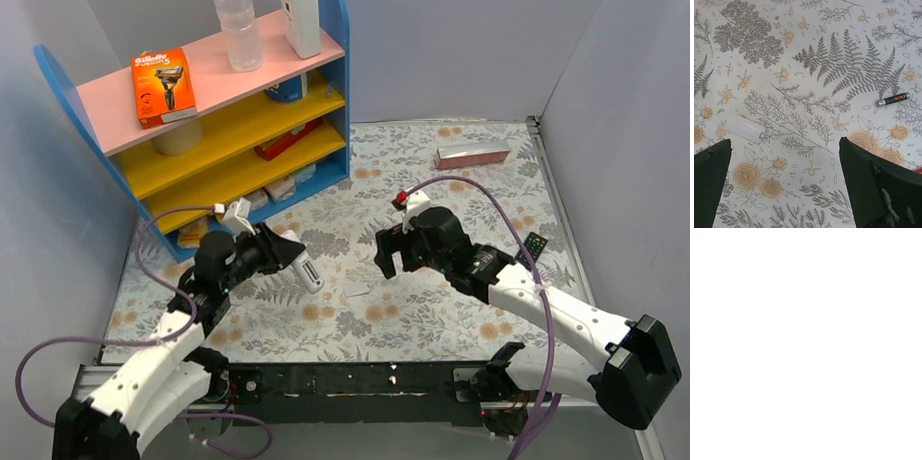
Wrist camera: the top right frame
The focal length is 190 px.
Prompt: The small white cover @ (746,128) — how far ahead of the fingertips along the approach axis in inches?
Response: 3.6

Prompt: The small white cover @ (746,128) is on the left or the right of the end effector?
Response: left

